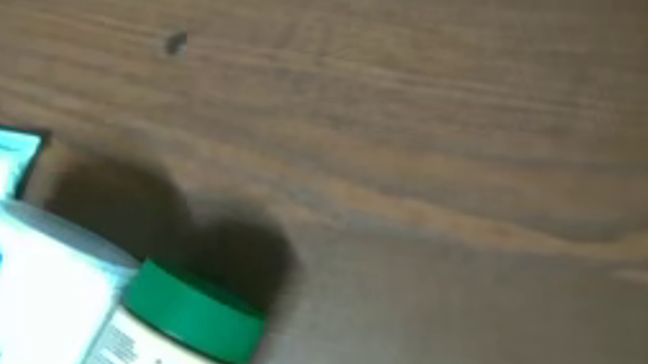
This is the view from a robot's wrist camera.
Can you tell whether the green lid is broader than 6 cm? True or false?
false
How long does the green lid measure from end to end? Report lengths in cm.
6.5 cm
